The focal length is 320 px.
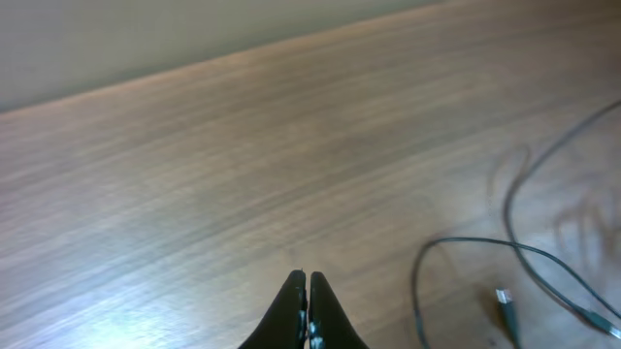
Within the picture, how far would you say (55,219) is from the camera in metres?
0.332

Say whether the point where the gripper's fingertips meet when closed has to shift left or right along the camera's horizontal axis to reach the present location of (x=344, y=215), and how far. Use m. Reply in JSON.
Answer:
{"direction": "right", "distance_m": 0.038}

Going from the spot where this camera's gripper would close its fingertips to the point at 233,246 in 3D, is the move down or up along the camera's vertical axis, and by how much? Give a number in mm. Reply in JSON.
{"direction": "down", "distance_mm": 41}

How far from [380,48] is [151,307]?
428mm

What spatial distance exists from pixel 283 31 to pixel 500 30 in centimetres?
33.2

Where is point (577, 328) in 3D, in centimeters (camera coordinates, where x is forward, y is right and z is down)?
(30.8, 26.4, 15.1)

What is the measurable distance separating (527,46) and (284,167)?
414 mm

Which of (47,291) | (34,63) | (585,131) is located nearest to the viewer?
(47,291)

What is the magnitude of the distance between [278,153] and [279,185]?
4.1 cm

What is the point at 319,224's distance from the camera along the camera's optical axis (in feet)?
1.120

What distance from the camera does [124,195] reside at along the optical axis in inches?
13.62

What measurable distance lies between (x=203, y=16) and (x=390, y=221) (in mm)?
334

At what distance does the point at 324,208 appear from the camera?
349mm

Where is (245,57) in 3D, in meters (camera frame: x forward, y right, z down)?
(0.434, -0.091, -0.163)

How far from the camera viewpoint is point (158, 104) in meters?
0.397

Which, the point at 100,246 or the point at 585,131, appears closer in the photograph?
the point at 100,246

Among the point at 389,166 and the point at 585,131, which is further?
the point at 585,131

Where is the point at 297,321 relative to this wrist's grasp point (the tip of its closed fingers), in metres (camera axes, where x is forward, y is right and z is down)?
(-0.030, -0.002, -0.003)

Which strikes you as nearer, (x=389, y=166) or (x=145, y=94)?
(x=389, y=166)

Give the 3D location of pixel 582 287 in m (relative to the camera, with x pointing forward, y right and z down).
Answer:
(0.325, 0.284, 0.117)

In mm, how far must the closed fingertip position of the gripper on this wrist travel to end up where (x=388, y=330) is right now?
247

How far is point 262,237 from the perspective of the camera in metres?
0.333

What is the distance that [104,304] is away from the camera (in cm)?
30.0

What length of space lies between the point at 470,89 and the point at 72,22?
0.486 metres

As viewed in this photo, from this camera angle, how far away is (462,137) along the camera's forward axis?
1.298 ft

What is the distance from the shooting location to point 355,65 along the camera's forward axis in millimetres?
437

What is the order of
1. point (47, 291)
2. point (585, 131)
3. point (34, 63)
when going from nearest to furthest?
point (47, 291), point (34, 63), point (585, 131)
